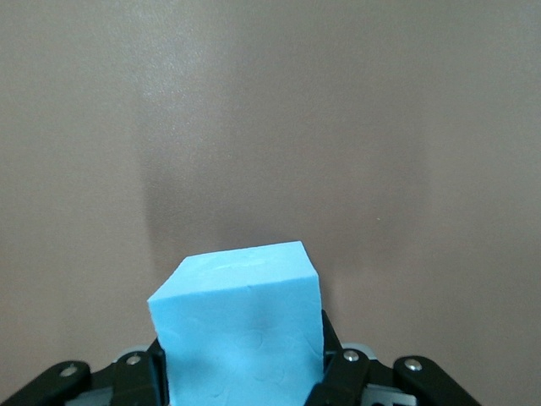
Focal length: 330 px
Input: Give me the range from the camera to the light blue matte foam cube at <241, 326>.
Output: 4.4in
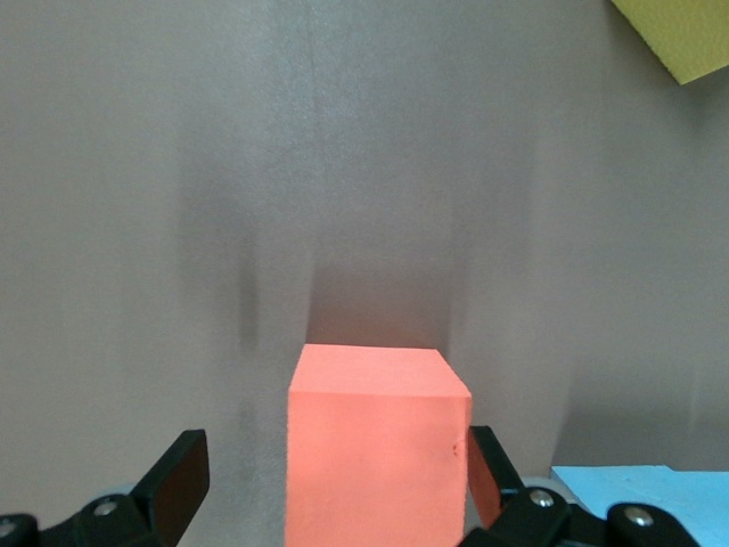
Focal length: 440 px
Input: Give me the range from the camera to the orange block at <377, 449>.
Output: 5.9in
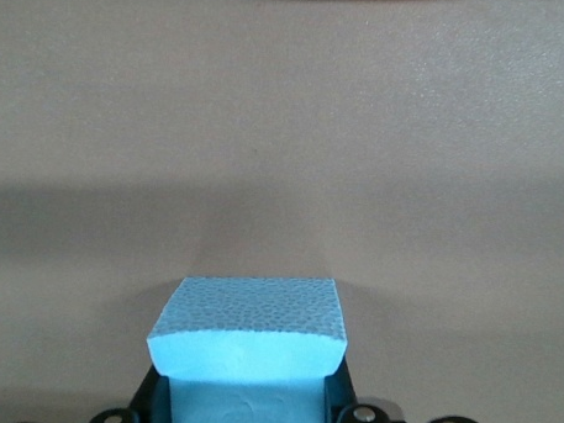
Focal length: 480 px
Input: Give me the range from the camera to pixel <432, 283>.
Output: 7.6in
